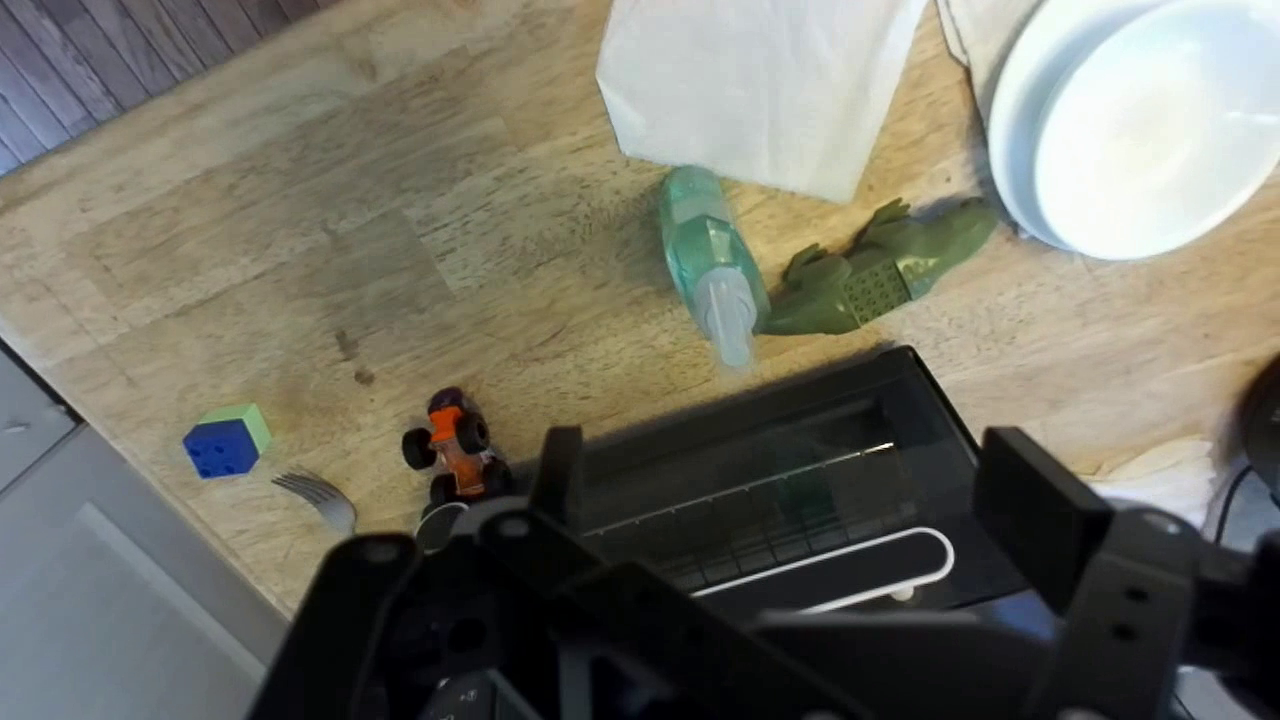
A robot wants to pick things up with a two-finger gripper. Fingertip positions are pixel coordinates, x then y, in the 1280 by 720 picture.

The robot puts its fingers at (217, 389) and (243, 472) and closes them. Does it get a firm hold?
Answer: Yes

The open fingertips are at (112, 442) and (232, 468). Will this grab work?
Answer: No

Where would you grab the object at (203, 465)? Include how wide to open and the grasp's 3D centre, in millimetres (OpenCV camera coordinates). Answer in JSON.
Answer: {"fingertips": [[174, 418], [294, 446]], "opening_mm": 78, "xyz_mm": [-282, 46, 503]}

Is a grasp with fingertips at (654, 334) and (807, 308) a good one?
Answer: Yes

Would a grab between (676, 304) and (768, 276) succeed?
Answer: Yes

